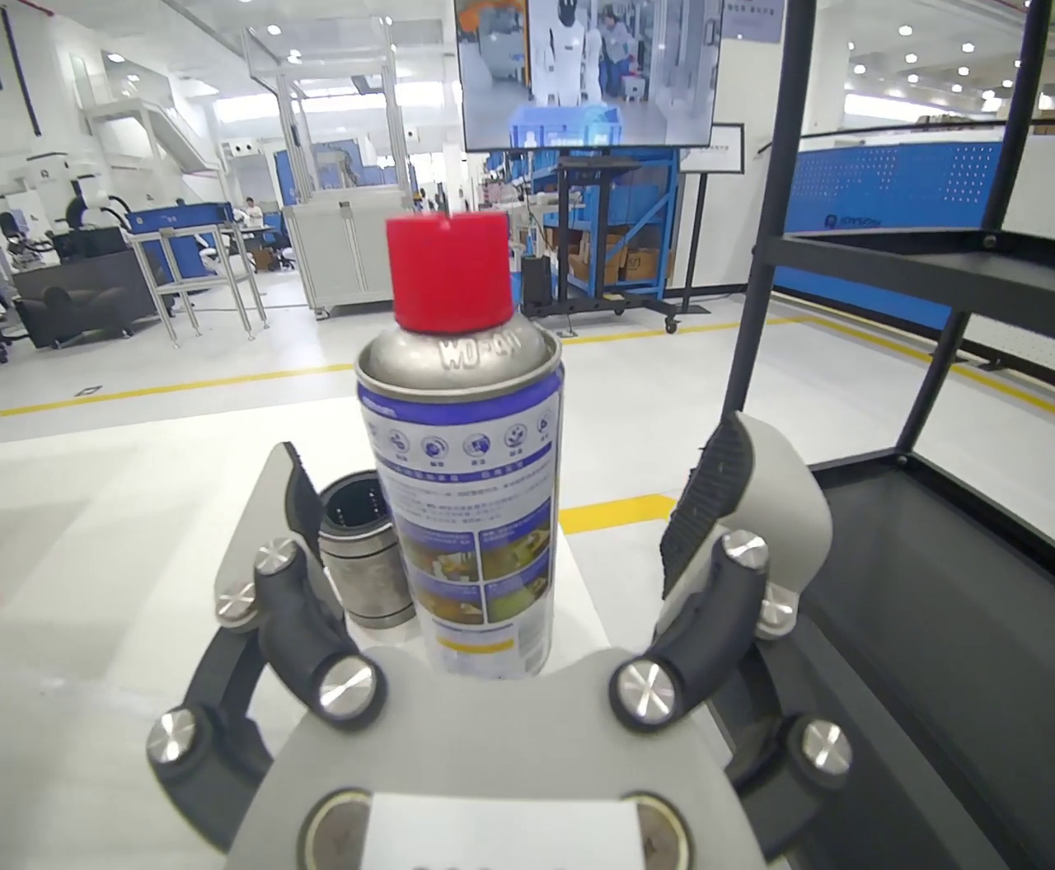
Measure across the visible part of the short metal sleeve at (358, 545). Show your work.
True size ≈ 8.1 cm
Edges: (337, 481), (386, 628)
Size in pixels = √((386 − 337)² + (628 − 481)²) = 155 px
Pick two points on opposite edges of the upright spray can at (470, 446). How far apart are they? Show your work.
True size ≈ 5.8 cm
Edges: (372, 450), (561, 443)
Size in pixels = √((561 − 372)² + (450 − 443)²) = 189 px
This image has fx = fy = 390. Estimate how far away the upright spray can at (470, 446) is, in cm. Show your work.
Depth = focal length × true size ÷ size in pixels = 390 × 5.8 ÷ 189 = 12.0 cm
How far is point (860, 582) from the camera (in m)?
0.415
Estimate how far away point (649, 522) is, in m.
1.103
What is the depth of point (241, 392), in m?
2.055
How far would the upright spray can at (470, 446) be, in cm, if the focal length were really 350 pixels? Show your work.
Depth = focal length × true size ÷ size in pixels = 350 × 5.8 ÷ 189 = 10.7 cm
